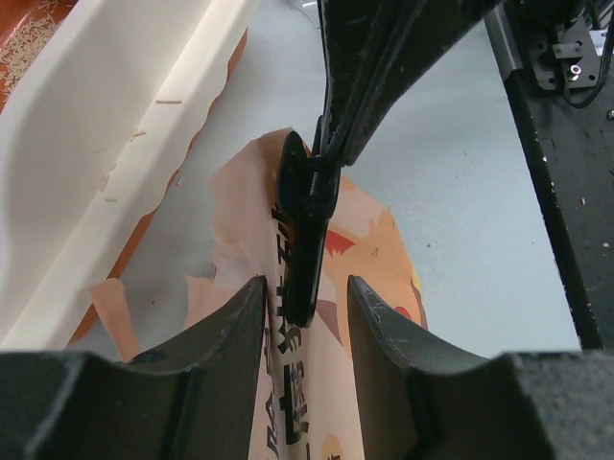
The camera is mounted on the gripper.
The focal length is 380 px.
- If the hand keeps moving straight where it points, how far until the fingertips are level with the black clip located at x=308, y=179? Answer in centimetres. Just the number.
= 2.7
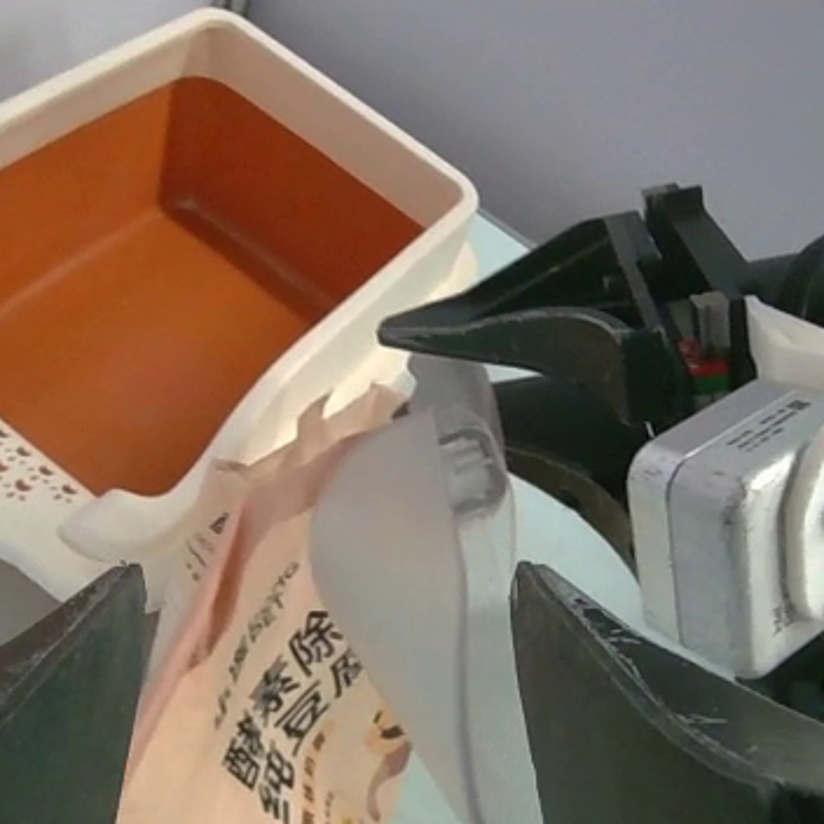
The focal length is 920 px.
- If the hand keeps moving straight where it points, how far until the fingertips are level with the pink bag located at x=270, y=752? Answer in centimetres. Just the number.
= 6.5
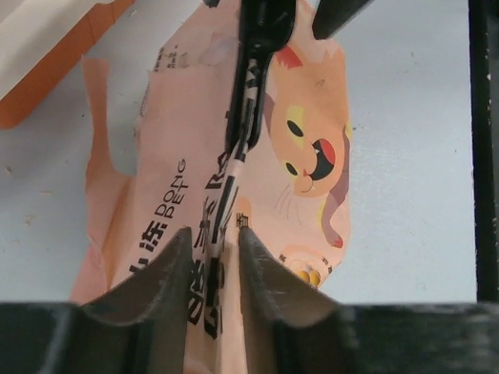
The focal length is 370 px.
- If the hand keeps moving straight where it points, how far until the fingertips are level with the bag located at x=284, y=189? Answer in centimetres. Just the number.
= 3.8
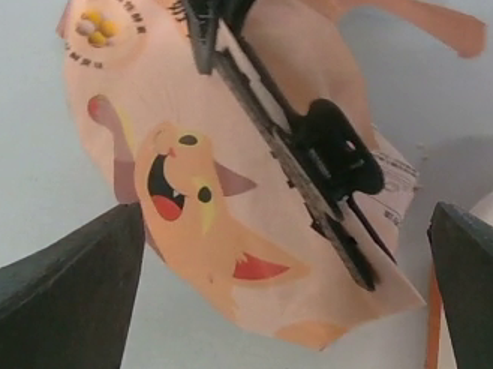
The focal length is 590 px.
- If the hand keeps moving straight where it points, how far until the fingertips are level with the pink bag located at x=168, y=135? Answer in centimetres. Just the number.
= 8.1
